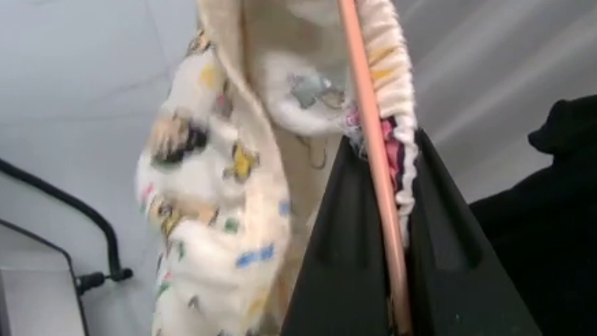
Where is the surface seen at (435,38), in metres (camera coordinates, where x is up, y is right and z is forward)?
(0.424, 0.449, 1.396)

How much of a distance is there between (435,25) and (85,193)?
1111 mm

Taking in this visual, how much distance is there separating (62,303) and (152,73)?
0.73m

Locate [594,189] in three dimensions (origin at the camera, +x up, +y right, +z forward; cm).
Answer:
(-2.7, 36.7, 51.3)

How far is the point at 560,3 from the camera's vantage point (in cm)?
102.4

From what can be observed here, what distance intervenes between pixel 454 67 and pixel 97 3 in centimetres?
108.4

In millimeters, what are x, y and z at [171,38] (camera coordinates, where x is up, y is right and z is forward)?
(395, -383, 1378)

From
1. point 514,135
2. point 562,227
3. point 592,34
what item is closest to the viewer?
point 562,227

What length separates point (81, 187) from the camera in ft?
3.59

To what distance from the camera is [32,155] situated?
1075mm

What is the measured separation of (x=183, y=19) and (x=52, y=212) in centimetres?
71.0

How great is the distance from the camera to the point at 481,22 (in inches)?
48.64

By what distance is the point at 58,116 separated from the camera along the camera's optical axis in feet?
3.73

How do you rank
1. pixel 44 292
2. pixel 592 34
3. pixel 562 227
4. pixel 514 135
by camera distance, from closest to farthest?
pixel 562 227
pixel 44 292
pixel 592 34
pixel 514 135

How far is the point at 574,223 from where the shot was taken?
1.681 feet

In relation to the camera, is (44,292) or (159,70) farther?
(159,70)

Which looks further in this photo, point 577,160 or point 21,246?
point 21,246

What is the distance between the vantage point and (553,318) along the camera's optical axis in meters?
0.47

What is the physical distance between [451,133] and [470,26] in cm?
34.1

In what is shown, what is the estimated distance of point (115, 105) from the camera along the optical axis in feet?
3.99

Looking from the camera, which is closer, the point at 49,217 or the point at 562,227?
the point at 562,227

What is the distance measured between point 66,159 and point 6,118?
157 millimetres

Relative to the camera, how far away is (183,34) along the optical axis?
1401mm
